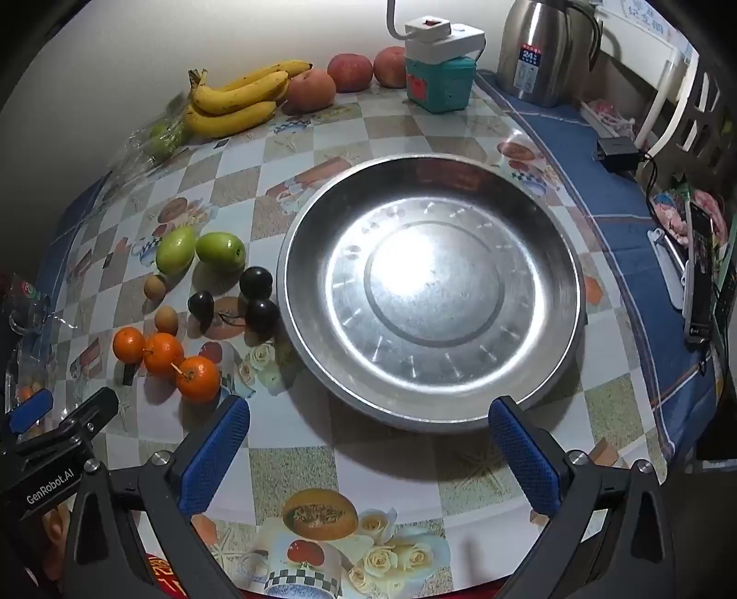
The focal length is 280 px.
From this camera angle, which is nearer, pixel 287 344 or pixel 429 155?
pixel 287 344

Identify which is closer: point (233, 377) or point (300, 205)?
point (233, 377)

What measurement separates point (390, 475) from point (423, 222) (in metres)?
0.207

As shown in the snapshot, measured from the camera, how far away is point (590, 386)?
0.174 meters

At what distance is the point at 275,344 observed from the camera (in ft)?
0.692

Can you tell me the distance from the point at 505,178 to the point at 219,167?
13.57 inches

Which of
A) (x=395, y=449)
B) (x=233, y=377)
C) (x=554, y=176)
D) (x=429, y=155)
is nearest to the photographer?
(x=395, y=449)

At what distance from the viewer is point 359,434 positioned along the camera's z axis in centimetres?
18.2

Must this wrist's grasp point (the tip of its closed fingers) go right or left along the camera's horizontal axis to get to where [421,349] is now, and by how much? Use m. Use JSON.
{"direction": "right", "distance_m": 0.038}

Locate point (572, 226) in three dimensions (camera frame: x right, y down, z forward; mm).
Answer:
(215, -94, 227)

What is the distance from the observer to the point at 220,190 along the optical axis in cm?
28.5

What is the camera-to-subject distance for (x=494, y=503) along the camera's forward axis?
14.9cm

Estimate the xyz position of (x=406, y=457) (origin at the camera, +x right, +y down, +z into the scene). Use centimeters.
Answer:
(2.6, 9.5, 17.3)

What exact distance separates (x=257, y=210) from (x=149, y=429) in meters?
0.246

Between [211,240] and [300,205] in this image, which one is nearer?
[211,240]

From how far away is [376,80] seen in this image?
0.367 metres

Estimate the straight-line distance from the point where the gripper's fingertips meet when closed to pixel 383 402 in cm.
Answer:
4.2

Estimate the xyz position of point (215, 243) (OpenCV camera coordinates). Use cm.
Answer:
(-13.1, -6.4, 21.4)

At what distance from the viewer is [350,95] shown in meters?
0.345

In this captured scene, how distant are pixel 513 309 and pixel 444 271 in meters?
0.065

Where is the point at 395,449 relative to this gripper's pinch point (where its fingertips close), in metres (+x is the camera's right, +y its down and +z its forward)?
(0.018, 0.053, 0.047)

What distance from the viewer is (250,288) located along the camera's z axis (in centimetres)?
21.2

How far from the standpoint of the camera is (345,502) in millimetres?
162

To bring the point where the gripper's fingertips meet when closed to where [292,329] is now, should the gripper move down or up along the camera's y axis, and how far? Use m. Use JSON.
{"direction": "up", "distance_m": 0.028}

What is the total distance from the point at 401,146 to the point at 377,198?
0.097 m

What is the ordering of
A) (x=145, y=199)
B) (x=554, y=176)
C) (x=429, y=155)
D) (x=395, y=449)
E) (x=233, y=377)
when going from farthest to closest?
(x=145, y=199) → (x=554, y=176) → (x=429, y=155) → (x=233, y=377) → (x=395, y=449)

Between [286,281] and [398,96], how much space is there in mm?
358
